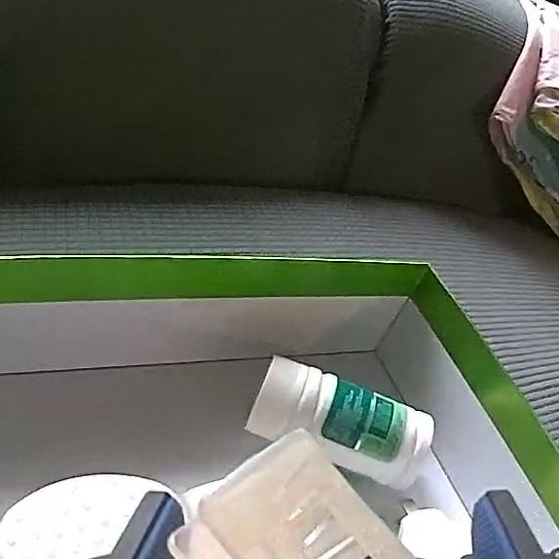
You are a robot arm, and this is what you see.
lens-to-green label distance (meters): 0.26
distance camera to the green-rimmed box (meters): 0.26
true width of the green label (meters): 0.03
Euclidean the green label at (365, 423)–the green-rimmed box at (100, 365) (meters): 0.12
